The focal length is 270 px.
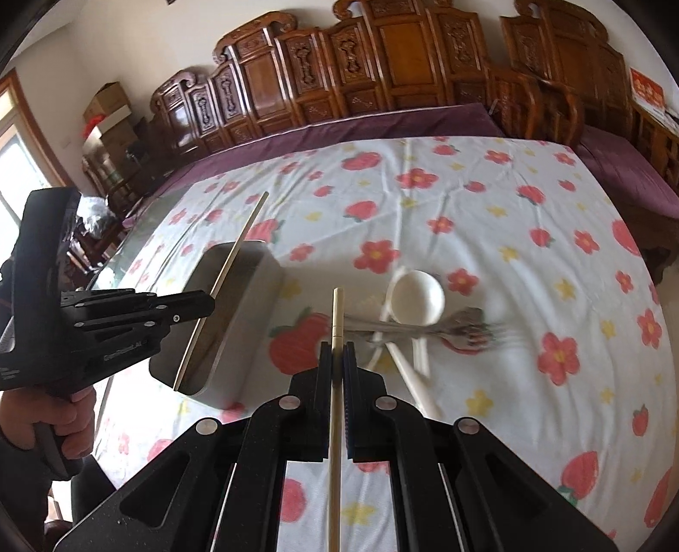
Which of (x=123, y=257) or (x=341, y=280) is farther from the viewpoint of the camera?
(x=123, y=257)

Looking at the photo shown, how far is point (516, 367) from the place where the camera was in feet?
0.646

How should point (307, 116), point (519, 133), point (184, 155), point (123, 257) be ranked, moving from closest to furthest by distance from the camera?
point (519, 133) → point (123, 257) → point (307, 116) → point (184, 155)

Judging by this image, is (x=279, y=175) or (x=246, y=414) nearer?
(x=246, y=414)

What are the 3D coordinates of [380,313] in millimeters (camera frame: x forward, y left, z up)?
(277, -43, -39)

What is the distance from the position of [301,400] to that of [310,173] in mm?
517

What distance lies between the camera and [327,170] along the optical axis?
1.677ft

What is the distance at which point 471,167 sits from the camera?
0.399 metres

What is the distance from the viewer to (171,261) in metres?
0.487

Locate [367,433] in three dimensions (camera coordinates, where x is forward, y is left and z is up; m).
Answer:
(0.069, -0.008, -0.047)

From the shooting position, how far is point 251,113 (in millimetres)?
1180

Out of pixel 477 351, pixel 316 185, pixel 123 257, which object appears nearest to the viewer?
pixel 477 351

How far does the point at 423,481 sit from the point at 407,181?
0.432 m

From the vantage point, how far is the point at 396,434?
0.064m

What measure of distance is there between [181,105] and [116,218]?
86.6 cm

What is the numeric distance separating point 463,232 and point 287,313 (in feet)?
0.800

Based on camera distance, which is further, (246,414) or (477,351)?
(246,414)

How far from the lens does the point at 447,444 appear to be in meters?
0.064

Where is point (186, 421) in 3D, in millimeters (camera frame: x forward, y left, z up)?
(251, 189, -177)

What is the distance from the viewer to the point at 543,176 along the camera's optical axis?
34.2 centimetres

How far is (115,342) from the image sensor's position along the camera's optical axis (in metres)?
0.095

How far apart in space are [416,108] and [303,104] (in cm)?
53.3

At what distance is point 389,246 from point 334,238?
82 mm
